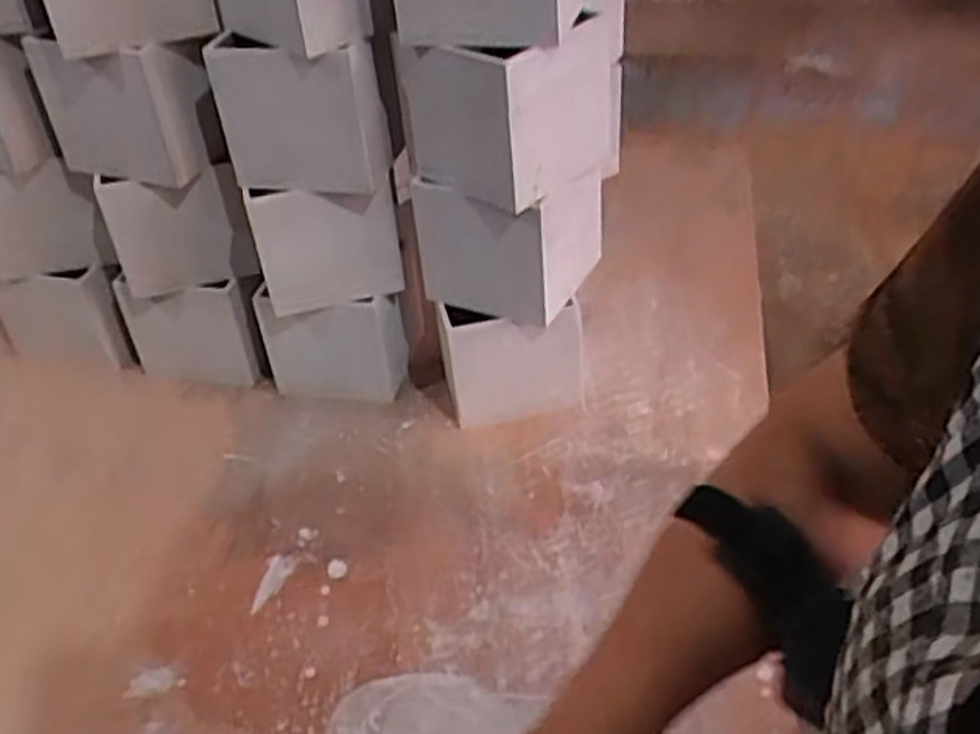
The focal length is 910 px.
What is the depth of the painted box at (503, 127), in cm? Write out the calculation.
Edge pixels: (407, 111), (610, 111)
Physical size ≈ 14.5 cm
Apparent size = 610 − 407 = 203 px
Distance = focal length × physical size ÷ apparent size = 910 × 14.5 ÷ 203 = 65.0 cm
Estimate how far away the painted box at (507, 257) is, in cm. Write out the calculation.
Edge pixels: (418, 248), (602, 248)
Physical size ≈ 14.5 cm
Apparent size = 602 − 418 = 184 px
Distance = focal length × physical size ÷ apparent size = 910 × 14.5 ÷ 184 = 71.7 cm
